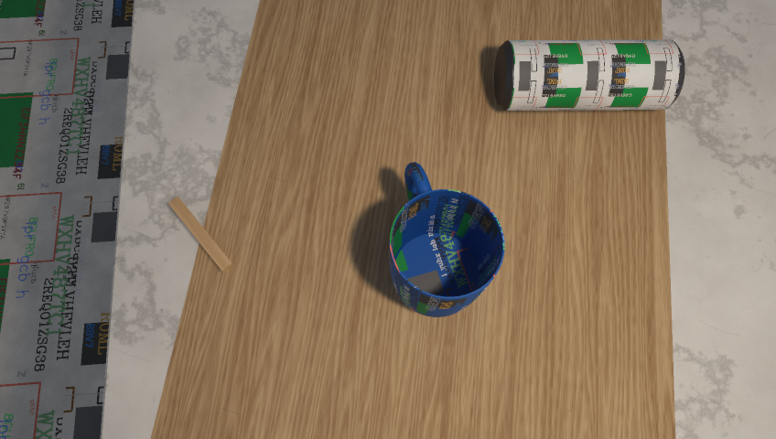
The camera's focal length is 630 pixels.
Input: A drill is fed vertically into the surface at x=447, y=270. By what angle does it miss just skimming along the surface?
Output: 90 degrees
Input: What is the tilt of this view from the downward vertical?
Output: 21 degrees
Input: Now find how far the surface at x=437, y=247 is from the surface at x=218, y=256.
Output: 15.9 cm
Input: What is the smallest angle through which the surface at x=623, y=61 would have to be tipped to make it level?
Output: 11 degrees
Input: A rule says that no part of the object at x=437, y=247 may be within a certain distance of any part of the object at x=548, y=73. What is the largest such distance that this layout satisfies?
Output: 9.4 cm
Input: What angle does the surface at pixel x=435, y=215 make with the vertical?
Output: 3 degrees
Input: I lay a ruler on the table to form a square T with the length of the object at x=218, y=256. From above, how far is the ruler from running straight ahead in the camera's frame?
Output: 49 degrees
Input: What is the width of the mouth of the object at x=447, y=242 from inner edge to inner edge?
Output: 6.9 cm
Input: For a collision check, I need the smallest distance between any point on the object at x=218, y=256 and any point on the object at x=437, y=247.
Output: 11.4 cm
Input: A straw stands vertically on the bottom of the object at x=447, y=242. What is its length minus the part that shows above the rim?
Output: 7.1 cm
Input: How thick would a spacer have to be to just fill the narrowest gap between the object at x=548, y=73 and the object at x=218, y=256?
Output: 23.4 cm
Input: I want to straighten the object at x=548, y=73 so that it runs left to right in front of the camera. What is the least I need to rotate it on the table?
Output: 1 degree
